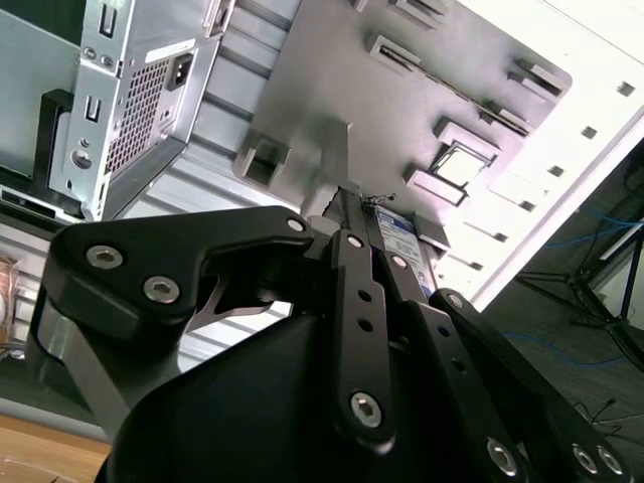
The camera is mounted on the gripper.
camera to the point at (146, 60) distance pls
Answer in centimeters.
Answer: Depth: 18.4 centimeters.
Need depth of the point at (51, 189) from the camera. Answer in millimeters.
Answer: The depth is 197 millimeters.
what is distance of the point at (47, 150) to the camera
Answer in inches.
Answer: 7.3 inches.
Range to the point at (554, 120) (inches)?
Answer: Somewhere near 13.2 inches.
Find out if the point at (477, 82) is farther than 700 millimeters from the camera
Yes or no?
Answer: no
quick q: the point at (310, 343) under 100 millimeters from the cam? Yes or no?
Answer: yes
